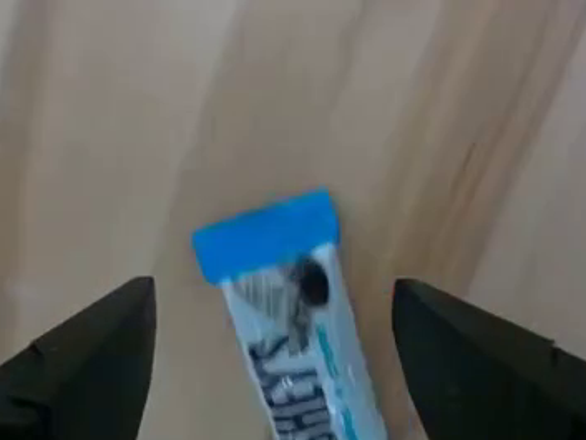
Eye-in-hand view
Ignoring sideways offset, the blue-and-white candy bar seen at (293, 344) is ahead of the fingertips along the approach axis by 1 cm.
